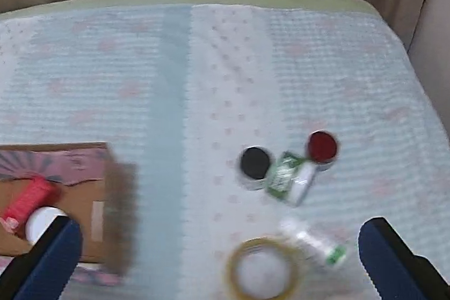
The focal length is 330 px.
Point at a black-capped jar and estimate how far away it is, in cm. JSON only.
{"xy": [253, 165], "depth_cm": 45.6}
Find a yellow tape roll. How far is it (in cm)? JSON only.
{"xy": [262, 269], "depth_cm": 40.1}
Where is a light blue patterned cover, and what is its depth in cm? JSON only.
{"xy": [163, 93], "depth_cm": 58.8}
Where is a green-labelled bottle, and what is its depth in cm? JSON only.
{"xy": [316, 244], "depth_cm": 38.8}
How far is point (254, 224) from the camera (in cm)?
44.2
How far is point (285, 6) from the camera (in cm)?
72.9
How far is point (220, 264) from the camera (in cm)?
40.9
